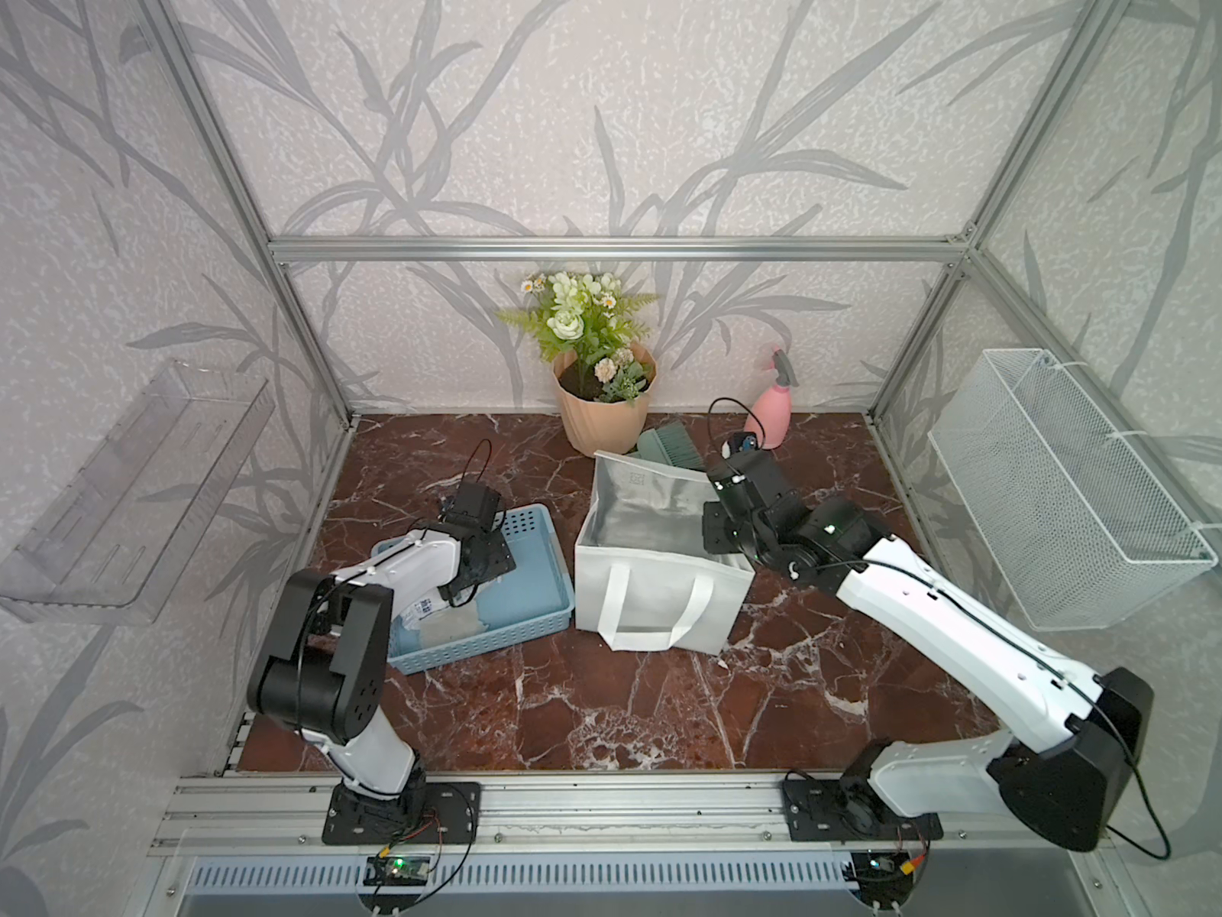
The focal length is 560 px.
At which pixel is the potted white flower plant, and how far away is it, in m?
(602, 373), 1.032 m
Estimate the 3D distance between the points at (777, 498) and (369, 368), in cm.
92.8
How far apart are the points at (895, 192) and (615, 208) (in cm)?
45.7
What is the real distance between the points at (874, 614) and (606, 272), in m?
0.73
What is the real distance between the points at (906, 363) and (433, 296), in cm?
94.8
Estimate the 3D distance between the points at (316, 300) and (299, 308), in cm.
3.5
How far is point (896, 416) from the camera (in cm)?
123.0
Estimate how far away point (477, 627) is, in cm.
90.0
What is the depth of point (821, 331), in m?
1.13
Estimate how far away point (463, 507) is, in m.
0.78
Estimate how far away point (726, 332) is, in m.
1.13
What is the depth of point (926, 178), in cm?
89.9
